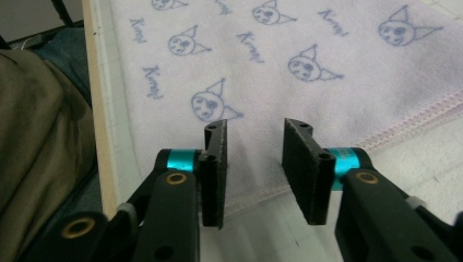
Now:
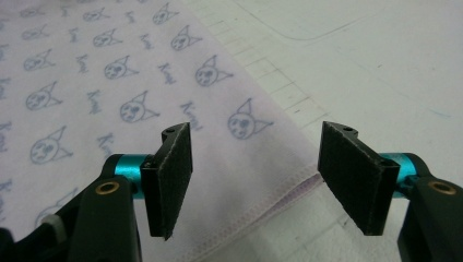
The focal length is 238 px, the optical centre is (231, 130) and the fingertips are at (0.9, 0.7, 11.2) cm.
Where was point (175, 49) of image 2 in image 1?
out of view
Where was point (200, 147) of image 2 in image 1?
[349, 51]
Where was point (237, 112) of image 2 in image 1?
[389, 20]
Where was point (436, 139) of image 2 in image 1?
out of view
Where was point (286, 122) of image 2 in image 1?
[460, 27]
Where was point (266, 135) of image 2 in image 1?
[435, 40]
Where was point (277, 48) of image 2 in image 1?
out of view
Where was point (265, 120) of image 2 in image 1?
[431, 26]
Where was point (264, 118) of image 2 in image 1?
[429, 24]
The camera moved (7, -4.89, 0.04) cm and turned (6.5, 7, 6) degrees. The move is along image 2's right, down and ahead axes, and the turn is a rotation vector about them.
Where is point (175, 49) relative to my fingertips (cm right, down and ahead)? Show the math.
Match in image 1: out of view, so can't triangulate
Estimated depth ≈ 21.6 cm
Right of the camera = (x − centre x) × depth ÷ focal length = (175 − 231) × 21.6 ÷ 238 = -5.1 cm
Down from the camera = (y − centre y) × depth ÷ focal length = (49 − 130) × 21.6 ÷ 238 = -7.4 cm
From the fingertips = (right, down, depth) − fingertips = (-5.1, -7.4, 21.6) − (0.9, 0.7, 11.2) = (-6.0, -8.1, 10.4) cm
Between the fingers? no
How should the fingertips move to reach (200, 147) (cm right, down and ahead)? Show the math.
Match in image 1: (349, 51)
Lens distortion: small
Corrected for the turn = (349, 51) rotated by (-6.5, -7, -6) degrees = (305, 74)
Disparity in x = 305 − 200 = 105 px
Pixels from centre = 305 − 231 = 74 px
Depth = (focal length × move right − pixels from centre × move ahead) ÷ disparity = (238 × 7 − 74 × 0.04) ÷ 105 = (1666 − 2.96) ÷ 105 = 1663.04 ÷ 105 = 15.8 cm
Right of the camera = (x − centre x) × depth ÷ focal length = (200 − 231) × 15.8 ÷ 238 = -2.1 cm
Down from the camera = (y − centre y) × depth ÷ focal length = (147 − 130) × 15.8 ÷ 238 = 1.1 cm
From the fingertips = (right, down, depth) − fingertips = (-2.1, 1.1, 15.8) − (0.9, 0.7, 11.2) = (-3.0, 0.4, 4.6) cm
Between the fingers? no
